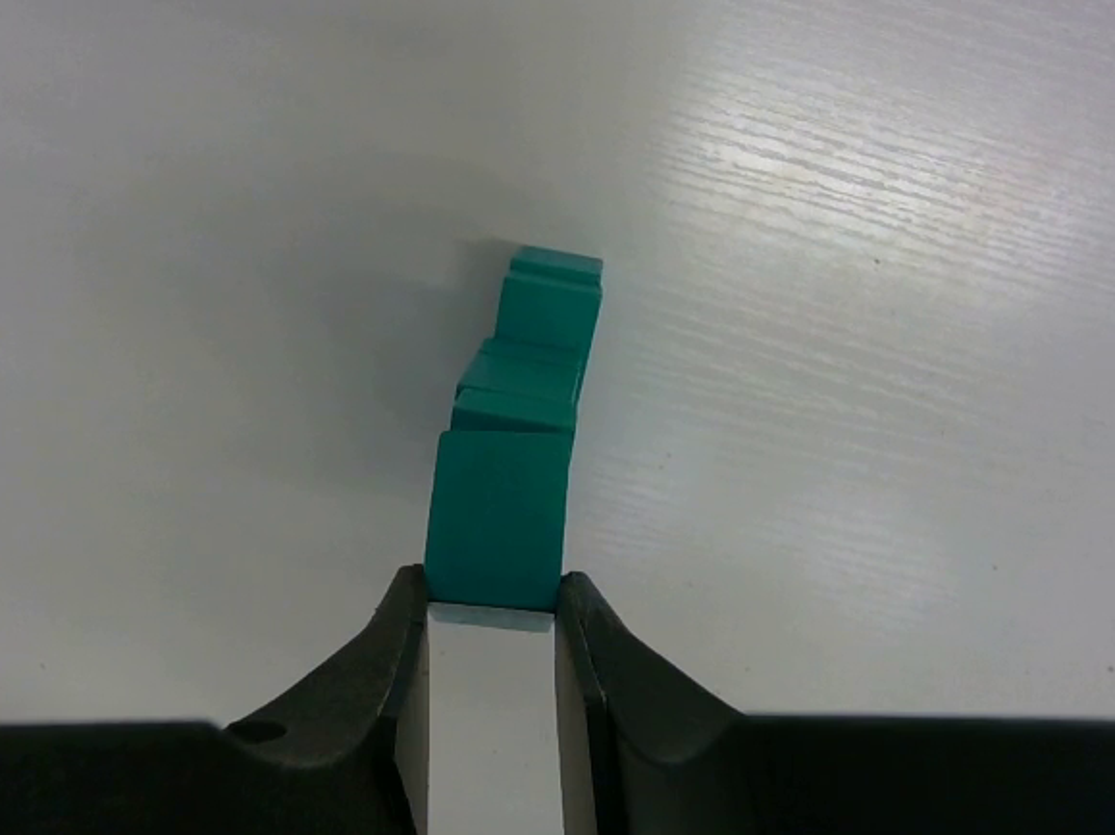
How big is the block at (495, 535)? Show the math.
Physical span ≈ 3.4 cm
Edge pixels: (490, 604), (504, 432)
Span in the image = √((504 - 490)² + (604 - 432)²) = 173 px
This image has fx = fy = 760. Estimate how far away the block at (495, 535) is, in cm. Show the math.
Depth = focal length · physical span / span in the image = 760 · 3.4 / 173 = 14.9 cm
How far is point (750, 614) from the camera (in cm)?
26.2
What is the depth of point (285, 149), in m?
0.217
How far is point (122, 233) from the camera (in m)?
0.234
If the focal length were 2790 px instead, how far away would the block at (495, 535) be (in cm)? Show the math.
Depth = focal length · physical span / span in the image = 2790 · 3.4 / 173 = 54.8 cm
